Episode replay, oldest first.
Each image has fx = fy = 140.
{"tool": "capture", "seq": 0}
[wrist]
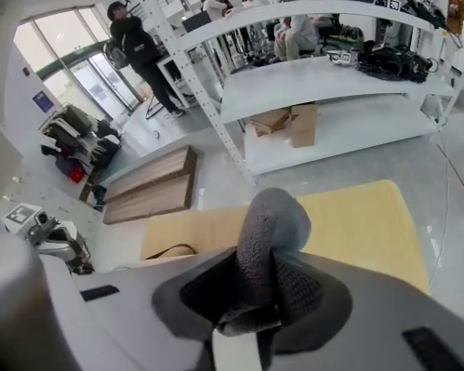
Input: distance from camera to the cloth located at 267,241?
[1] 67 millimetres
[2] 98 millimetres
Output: [2] 98 millimetres
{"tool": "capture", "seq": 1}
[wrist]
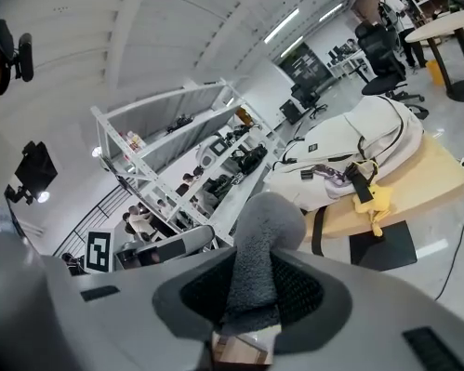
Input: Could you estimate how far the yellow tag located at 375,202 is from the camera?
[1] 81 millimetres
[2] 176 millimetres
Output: [2] 176 millimetres
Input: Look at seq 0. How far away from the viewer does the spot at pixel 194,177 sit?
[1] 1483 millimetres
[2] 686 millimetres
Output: [1] 1483 millimetres
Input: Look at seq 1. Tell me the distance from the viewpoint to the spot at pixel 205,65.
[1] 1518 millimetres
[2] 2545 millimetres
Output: [2] 2545 millimetres
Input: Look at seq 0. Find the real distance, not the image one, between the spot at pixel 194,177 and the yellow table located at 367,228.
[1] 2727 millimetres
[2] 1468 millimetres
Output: [2] 1468 millimetres
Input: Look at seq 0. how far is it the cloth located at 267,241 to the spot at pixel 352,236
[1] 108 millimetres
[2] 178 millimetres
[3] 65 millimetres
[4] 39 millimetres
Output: [2] 178 millimetres
